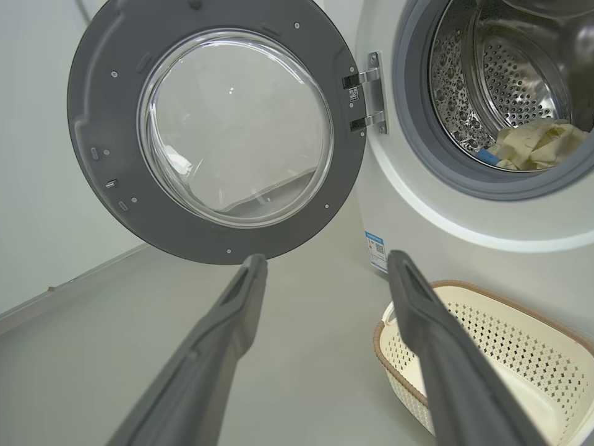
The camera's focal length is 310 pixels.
measured depth of the spot at pixel (299,268) (m): 0.896
farther from lens, the spot at pixel (345,402) or the spot at pixel (237,135): spot at pixel (345,402)
the spot at pixel (536,153) distance from lens (m): 0.422
